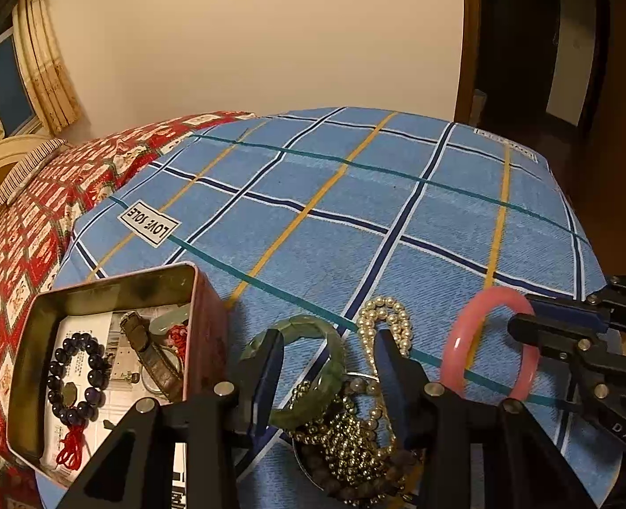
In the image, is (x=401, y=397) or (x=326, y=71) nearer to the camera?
(x=401, y=397)

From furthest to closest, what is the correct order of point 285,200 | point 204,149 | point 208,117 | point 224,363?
point 208,117
point 204,149
point 285,200
point 224,363

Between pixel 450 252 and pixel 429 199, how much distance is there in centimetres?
6.0

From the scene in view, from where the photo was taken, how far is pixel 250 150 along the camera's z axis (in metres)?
0.312

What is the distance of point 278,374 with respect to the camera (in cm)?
9.8

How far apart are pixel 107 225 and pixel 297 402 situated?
0.963ft

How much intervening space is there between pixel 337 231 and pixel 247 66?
1400 millimetres

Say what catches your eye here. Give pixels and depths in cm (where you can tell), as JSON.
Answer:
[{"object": "green jade bangle", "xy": [335, 360]}, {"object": "open pink-sided tin", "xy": [121, 283], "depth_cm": 15.6}, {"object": "pink bangle", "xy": [453, 347]}, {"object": "dark purple bead bracelet", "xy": [76, 378]}, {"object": "pearl string", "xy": [386, 312]}]

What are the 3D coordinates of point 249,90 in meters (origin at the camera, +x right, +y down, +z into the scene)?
(-0.352, -0.893, 1.264)

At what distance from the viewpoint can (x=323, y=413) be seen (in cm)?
11.9

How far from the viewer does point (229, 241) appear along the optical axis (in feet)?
0.730

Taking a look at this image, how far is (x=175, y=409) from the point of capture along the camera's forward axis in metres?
0.068

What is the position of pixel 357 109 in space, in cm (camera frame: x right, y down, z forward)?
(6.3, -21.2, 35.3)

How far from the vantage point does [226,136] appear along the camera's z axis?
0.345m

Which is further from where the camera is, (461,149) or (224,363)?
(461,149)

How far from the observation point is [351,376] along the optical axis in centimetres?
13.5

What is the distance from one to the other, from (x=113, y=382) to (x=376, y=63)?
1287 millimetres

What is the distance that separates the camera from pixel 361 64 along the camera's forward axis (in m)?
0.971
